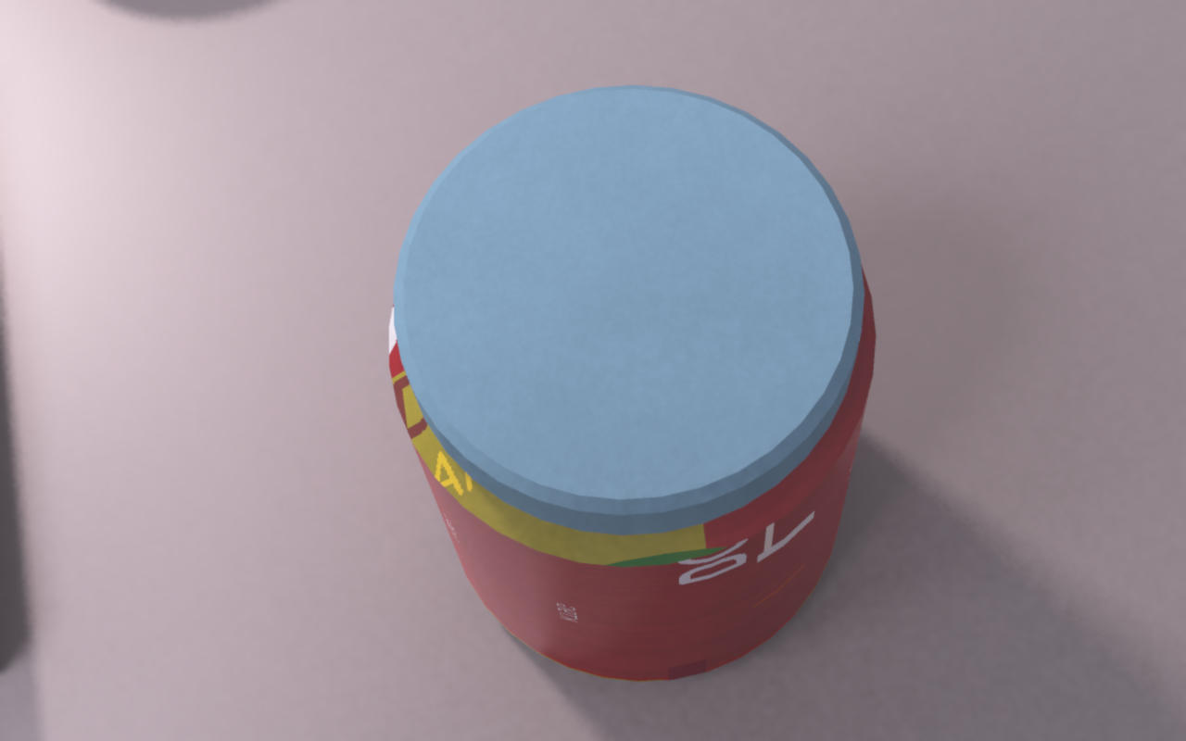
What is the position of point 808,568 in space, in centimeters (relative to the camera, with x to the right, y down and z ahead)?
(4.3, 3.9, 38.2)

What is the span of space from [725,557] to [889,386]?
0.12 meters

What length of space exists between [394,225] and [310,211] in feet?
0.07

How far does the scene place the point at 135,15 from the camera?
18.95 inches

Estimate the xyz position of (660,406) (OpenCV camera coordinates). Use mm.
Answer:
(11, 6, 314)

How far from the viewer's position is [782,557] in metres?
0.35

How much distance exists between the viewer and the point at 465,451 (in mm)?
314

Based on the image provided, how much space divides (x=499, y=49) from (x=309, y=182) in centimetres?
5.7

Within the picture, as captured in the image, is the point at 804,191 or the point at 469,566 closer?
the point at 804,191

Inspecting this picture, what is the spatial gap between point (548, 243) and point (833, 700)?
0.447 feet

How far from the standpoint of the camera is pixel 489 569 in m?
0.36

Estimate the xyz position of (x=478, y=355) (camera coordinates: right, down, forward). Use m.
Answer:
(-0.019, -0.003, 0.319)

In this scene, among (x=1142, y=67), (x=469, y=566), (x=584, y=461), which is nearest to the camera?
(x=584, y=461)

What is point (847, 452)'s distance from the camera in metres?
0.34

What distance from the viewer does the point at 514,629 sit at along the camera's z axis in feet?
1.32

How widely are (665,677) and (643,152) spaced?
0.12m

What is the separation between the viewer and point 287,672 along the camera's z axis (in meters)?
0.42

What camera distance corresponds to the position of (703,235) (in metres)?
0.33

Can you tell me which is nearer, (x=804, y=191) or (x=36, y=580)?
(x=804, y=191)

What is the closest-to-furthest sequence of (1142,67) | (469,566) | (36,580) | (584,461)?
(584,461) → (469,566) → (36,580) → (1142,67)

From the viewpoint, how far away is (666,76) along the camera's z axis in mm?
467

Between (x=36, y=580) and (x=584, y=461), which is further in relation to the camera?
(x=36, y=580)

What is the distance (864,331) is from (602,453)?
0.06 metres
